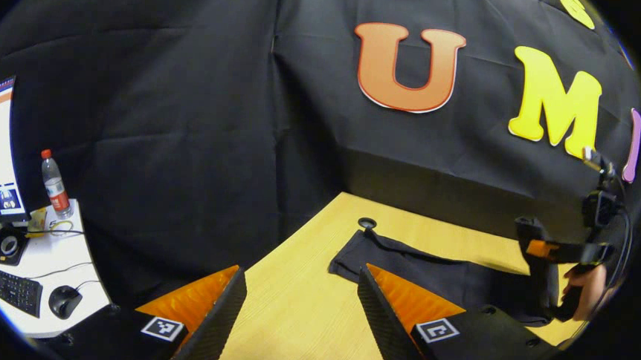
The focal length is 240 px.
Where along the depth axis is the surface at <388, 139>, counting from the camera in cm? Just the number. 63.1
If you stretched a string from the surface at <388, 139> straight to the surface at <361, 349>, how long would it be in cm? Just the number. 56.5
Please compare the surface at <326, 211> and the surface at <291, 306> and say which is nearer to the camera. surface at <291, 306>
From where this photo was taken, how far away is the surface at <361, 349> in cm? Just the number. 27.2
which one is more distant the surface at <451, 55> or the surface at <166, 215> surface at <166, 215>
